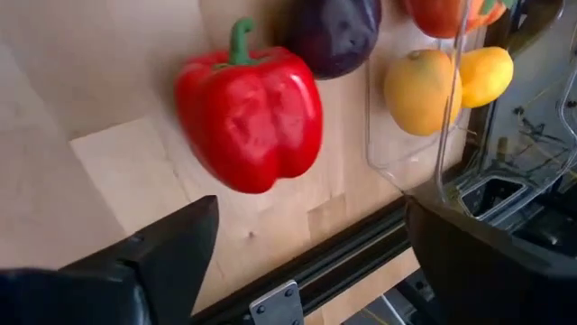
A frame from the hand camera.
Q1. Work out how far the gripper fingertips are from the purple onion at (334, 32). Spell it out.
A1. eleven centimetres

Q2. How far forward of the tool tip is the red pepper at (250, 114), along the tool axis? Spell it out.
A2. four centimetres

Q3. Please give the horizontal and the vertical move that line up the jaws with the red pepper at (250, 114). Spell it out.
A3. left three centimetres, then up three centimetres

